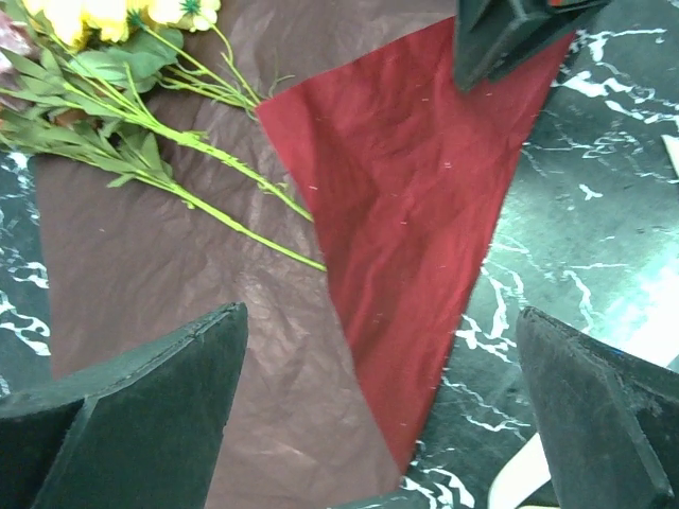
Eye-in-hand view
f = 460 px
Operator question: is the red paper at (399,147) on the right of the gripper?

yes

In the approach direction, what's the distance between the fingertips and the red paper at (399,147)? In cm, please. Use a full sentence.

The remaining forward travel before the fingers are even with the red paper at (399,147) is 20.7 centimeters.

